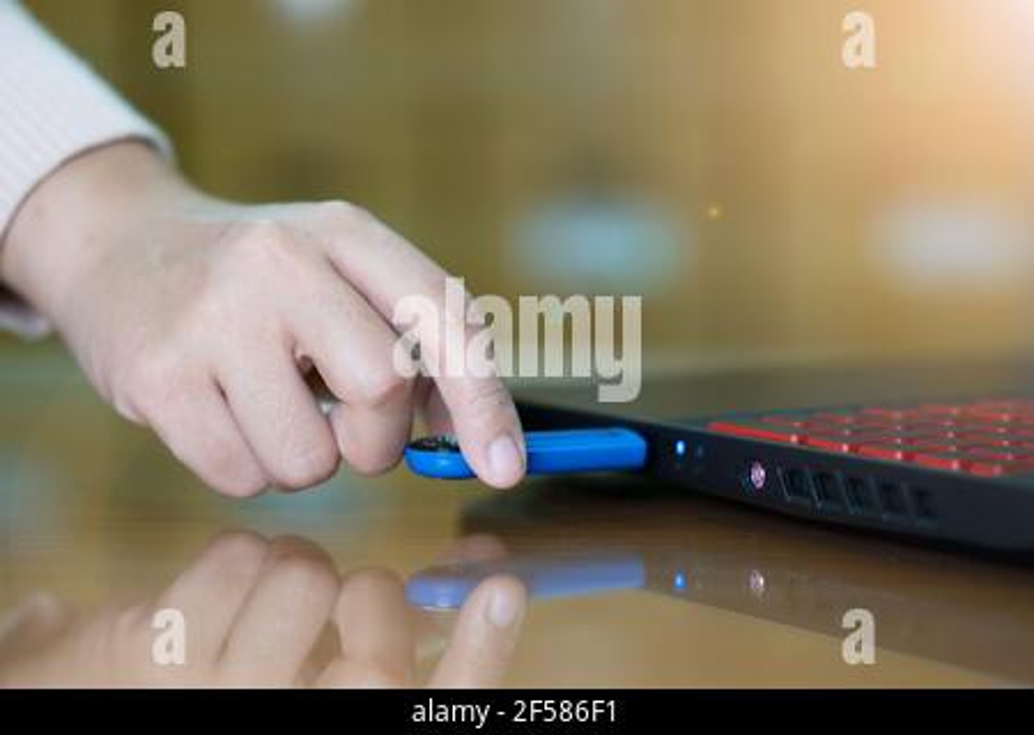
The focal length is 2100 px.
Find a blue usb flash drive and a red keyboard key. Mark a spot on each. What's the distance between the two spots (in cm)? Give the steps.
Blue usb flash drive: at (538, 453), depth ≈ 40.9 cm
Red keyboard key: at (757, 430), depth ≈ 39.6 cm
Difference across the image ≈ 4.1 cm
Depth difference = 40.9 - 39.6 = 1.3 cm
Total distance = sqrt(difference across the image^2 + depth difference^2) = sqrt(4.1^2 + 1.3^2) = 4.3 cm
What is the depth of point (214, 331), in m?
0.412
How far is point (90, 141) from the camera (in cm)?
49.4
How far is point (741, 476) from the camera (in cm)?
39.3
